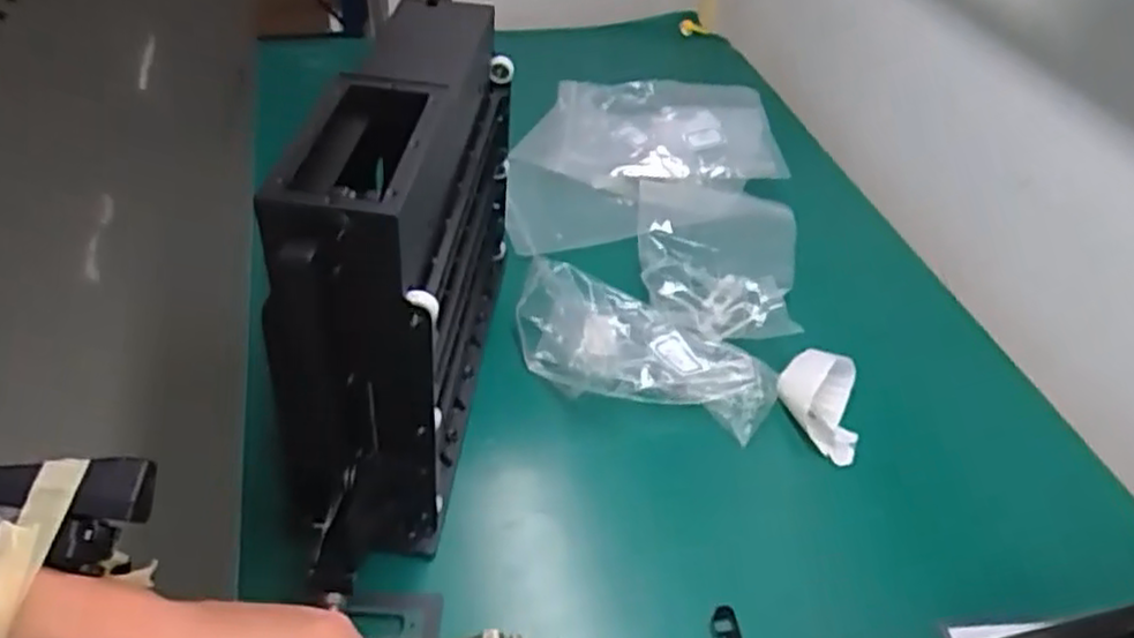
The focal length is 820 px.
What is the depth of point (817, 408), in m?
0.685
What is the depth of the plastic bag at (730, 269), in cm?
83.0
